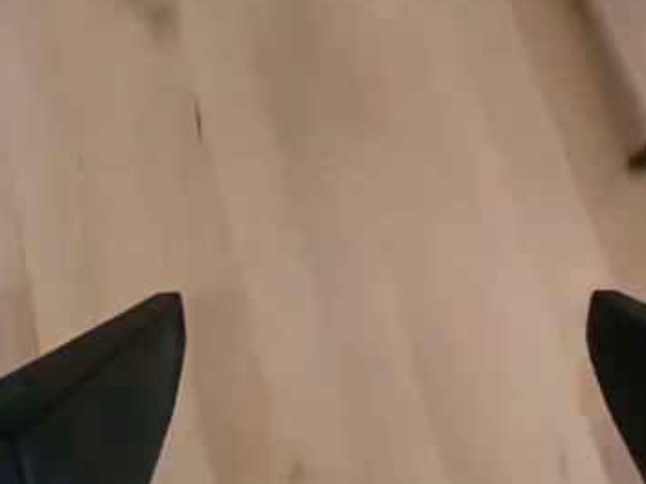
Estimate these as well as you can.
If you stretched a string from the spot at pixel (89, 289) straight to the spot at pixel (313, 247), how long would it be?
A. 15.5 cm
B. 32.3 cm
A. 15.5 cm
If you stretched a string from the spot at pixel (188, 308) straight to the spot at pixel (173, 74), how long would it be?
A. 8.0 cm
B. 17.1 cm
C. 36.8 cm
B. 17.1 cm
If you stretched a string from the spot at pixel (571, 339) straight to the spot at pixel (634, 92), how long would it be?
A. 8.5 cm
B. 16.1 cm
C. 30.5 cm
B. 16.1 cm
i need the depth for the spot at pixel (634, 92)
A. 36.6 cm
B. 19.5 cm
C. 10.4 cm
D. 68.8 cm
A. 36.6 cm
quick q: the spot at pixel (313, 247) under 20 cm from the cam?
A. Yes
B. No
B. No
